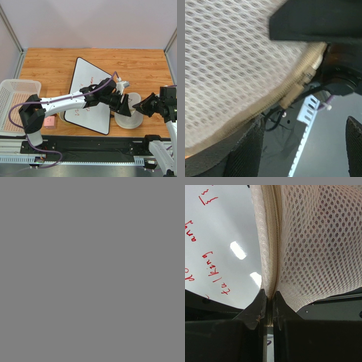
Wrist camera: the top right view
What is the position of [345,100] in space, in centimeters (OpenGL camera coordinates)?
(14.8, -2.4, -49.4)

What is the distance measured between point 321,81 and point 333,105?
0.167 meters

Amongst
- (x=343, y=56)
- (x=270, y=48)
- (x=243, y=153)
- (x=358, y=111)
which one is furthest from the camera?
(x=358, y=111)

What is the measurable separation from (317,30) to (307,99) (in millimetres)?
301

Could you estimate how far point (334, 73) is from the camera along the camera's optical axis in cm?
28.8

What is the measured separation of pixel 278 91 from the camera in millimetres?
140

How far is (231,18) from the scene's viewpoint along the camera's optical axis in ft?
0.443

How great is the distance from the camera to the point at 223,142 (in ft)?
0.325

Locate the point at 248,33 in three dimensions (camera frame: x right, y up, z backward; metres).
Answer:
(-0.013, 0.030, -0.136)

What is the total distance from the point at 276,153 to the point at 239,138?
11.23 inches

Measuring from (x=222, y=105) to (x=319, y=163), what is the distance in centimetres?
35.1

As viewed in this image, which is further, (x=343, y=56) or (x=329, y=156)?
(x=329, y=156)

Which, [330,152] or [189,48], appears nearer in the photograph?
[189,48]

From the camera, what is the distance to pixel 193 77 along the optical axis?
0.475ft

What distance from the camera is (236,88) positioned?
142 millimetres

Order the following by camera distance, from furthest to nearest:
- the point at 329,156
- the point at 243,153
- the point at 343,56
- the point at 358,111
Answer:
the point at 358,111
the point at 329,156
the point at 343,56
the point at 243,153

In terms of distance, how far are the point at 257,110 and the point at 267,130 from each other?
0.715ft

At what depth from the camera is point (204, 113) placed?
0.480 feet

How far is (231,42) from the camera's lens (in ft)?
0.454

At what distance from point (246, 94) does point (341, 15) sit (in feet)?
0.218

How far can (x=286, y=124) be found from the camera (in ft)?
1.259

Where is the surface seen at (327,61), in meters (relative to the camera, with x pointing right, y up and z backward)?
(0.064, 0.032, -0.288)

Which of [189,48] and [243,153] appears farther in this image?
[189,48]
